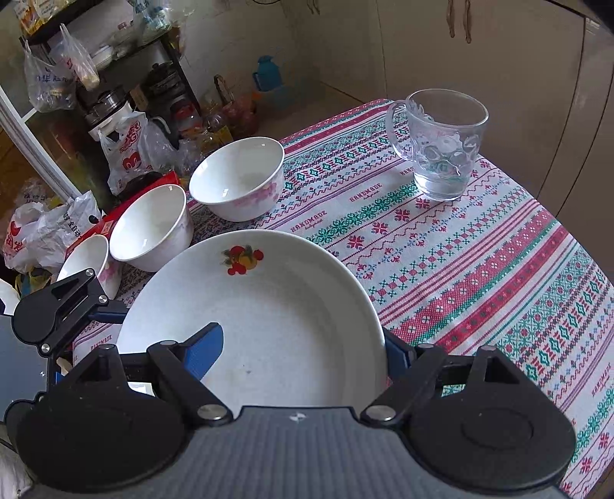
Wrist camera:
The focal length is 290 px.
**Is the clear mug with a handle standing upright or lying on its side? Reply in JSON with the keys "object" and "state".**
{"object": "clear mug", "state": "upright"}

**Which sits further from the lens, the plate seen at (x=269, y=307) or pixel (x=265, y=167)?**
pixel (x=265, y=167)

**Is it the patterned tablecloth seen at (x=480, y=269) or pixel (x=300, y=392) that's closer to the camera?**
pixel (x=300, y=392)

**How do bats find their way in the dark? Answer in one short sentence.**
Many bats use echolocation, making calls and listening for the echoes.

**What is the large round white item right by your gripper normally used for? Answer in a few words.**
Serving or eating food

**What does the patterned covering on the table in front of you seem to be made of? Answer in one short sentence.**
It seems to be made of woven fabric.

